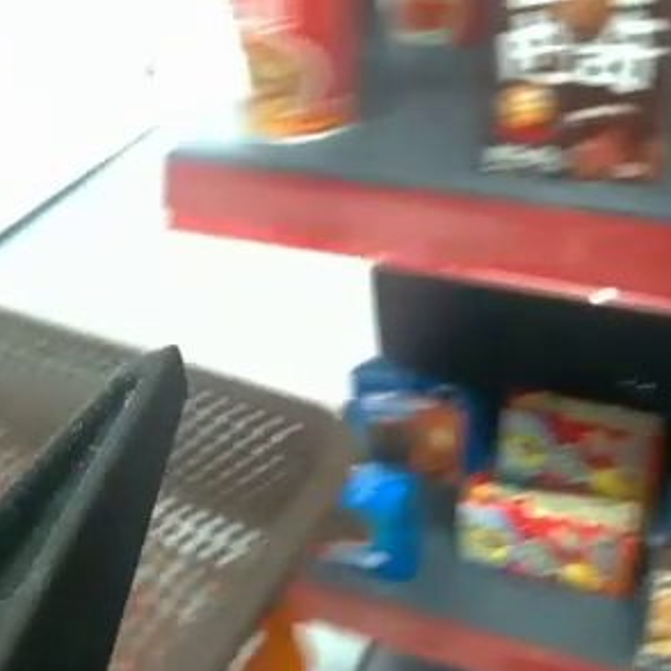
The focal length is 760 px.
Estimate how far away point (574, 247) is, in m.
0.367
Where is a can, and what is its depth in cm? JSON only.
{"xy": [286, 58], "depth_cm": 38.4}
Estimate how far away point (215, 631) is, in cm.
25.9
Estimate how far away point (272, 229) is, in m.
0.404
